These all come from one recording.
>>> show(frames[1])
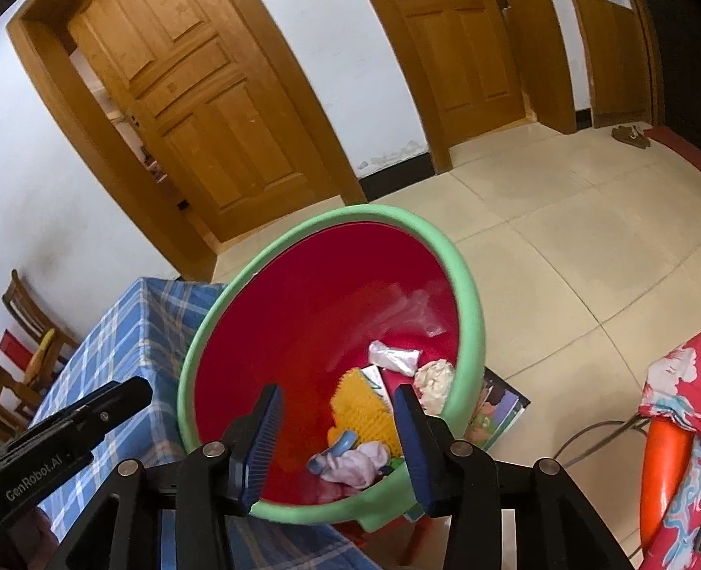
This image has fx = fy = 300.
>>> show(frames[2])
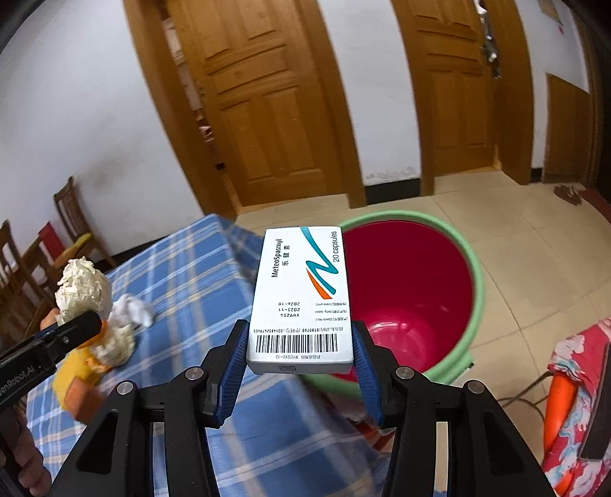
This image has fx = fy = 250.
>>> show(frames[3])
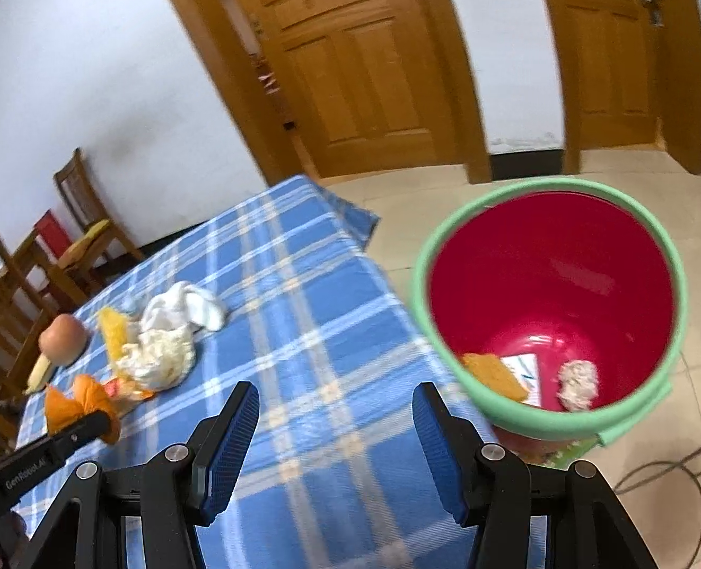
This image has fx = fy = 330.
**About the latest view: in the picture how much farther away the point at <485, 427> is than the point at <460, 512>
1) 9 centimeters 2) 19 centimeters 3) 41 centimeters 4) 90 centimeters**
1)

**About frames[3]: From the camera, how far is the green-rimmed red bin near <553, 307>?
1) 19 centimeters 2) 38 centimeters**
2)

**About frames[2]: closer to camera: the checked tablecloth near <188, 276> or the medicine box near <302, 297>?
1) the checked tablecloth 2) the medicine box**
2)

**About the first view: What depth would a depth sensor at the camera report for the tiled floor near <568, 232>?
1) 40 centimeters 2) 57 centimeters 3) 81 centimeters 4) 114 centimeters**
3)

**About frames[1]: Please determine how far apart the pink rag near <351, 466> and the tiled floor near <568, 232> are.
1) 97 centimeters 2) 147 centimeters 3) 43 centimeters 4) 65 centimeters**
1)

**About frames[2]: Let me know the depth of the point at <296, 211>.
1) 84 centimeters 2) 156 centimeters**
2)

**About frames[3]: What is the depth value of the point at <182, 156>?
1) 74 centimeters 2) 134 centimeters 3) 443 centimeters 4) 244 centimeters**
2)

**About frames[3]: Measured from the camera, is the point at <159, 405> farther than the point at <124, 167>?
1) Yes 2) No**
2)

